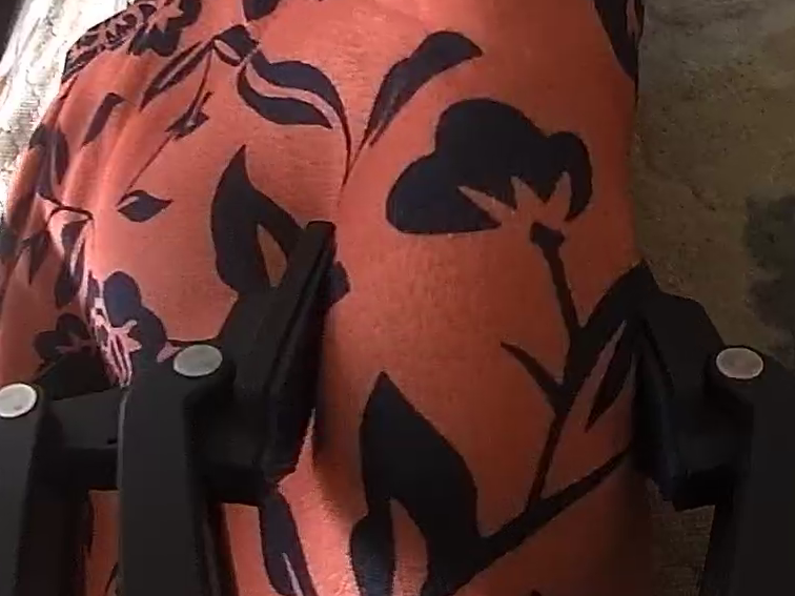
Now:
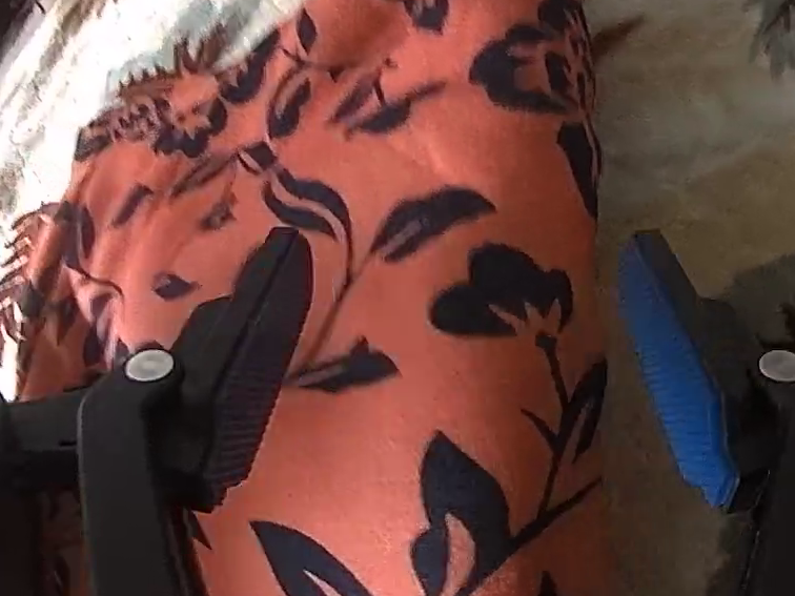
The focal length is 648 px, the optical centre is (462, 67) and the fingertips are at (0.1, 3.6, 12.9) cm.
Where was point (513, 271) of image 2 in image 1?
[502, 137]
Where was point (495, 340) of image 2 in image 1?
[467, 236]
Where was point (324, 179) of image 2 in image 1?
[305, 56]
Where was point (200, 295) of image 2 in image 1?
[173, 214]
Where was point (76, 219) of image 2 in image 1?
[50, 142]
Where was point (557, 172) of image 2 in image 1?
[573, 4]
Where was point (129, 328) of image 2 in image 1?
[98, 258]
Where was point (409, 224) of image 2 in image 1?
[391, 91]
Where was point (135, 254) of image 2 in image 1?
[105, 173]
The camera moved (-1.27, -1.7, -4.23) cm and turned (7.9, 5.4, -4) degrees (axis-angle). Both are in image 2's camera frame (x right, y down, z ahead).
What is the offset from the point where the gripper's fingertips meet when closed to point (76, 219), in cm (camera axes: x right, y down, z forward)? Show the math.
Same point in image 1: (50, 142)
Lens distortion: noticeable, but triangulation still works here
Without the rotation = (50, 142) rotated by (-7.9, -5.4, 4) degrees = (-61, 209)
Parallax in x = -61 − 76 = -137 px
Pixels from centre = -61 − 462 = -523 px
Depth = (focal length × move right − pixels from centre × move ahead) / parallax = (648 × (-1.27) − (-523) × (-4.23)) / (-137) = (-822.96 − 2212.29) / (-137) = -3035.25 / (-137) = 22.2 cm
Right of the camera ≈ -15.6 cm
Down from the camera ≈ 6.1 cm
Offset = (right, down, depth) − fingertips = (-15.6, 6.1, 22.2) − (0.1, 3.6, 12.9) = (-15.7, 2.5, 9.3) cm
Between the fingers? no
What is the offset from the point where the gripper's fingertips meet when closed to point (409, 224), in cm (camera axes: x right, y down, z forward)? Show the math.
Same point in image 1: (391, 91)
Lens distortion: small
Without the rotation = (391, 91) rotated by (-7.9, -5.4, 4) degrees = (322, 175)
Parallax in x = 322 − 409 = -87 px
Pixels from centre = 322 − 462 = -140 px
Depth = (focal length × move right − pixels from centre × move ahead) / parallax = (648 × (-1.27) − (-140) × (-4.23)) / (-87) = (-822.96 − 592.2) / (-87) = -1415.16 / (-87) = 16.3 cm
Right of the camera = (x − centre x) × depth / focal length = (409 − 462) × 16.3 / 648 = -1.3 cm
Down from the camera = (y − centre y) × depth / focal length = (224 − 67) × 16.3 / 648 = 3.9 cm
Offset = (right, down, depth) − fingertips = (-1.3, 3.9, 16.3) − (0.1, 3.6, 12.9) = (-1.4, 0.3, 3.4) cm
Between the fingers? no
